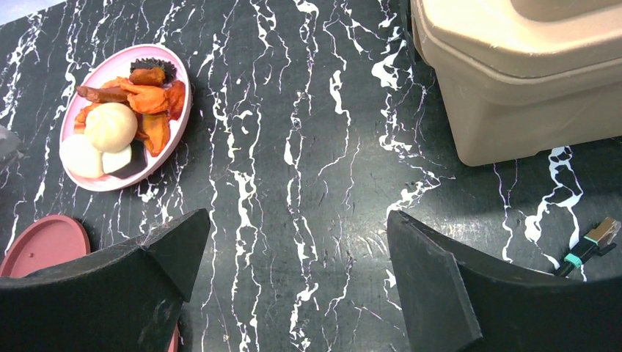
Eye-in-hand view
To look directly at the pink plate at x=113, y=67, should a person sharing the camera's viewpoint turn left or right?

left

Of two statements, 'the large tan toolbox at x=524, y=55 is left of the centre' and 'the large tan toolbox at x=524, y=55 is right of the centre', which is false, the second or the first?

the first

